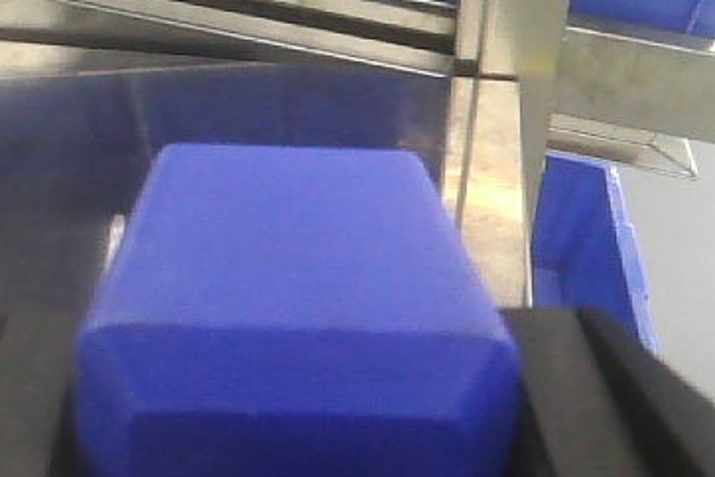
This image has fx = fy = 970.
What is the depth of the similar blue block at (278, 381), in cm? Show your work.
Real size ≈ 3.9 cm
Endpoints: (79, 381), (517, 381)
Size in the image = 517 - 79 = 438 px
Distance from the camera = focal length * real size / size in the image = 970 * 3.9 / 438 = 8.6 cm
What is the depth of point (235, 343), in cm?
8.5
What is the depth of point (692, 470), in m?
0.078
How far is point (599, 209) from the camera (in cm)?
116.0
